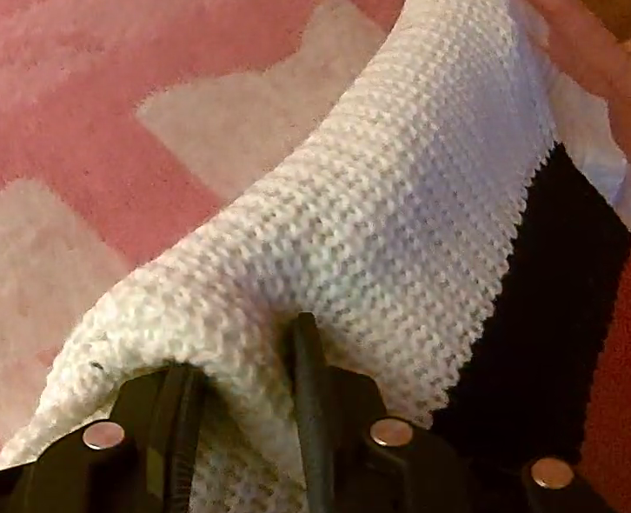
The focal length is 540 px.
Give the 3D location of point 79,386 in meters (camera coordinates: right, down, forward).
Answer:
(-0.045, 0.026, 0.096)

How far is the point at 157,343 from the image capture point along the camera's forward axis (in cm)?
9.8

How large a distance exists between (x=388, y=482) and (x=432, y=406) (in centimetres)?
6.2

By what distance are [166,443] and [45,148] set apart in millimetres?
90

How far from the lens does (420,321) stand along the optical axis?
0.137 meters

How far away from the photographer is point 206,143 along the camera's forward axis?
6.04 inches

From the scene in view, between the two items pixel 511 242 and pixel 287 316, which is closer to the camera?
pixel 287 316

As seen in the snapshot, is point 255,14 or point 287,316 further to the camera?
point 255,14

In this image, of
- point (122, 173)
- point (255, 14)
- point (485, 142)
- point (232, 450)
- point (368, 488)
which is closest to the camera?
point (368, 488)

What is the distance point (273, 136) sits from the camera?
16.6 centimetres

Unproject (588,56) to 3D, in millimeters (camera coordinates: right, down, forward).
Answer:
(176, -118, 289)

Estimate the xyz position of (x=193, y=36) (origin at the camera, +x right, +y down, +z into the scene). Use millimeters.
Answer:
(-40, -73, 164)

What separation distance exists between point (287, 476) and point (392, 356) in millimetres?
39

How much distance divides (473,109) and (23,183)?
5.19 inches

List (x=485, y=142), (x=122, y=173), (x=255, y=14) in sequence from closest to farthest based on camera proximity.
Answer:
(x=122, y=173), (x=485, y=142), (x=255, y=14)

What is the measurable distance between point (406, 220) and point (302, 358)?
0.049 m

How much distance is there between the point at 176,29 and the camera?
16.2cm

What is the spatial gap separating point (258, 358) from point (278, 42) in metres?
0.123

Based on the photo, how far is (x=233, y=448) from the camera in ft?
0.363

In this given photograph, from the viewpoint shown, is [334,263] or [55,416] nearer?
[55,416]

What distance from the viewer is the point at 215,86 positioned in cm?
16.2

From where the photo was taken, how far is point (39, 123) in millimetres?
130

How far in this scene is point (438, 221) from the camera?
143 mm
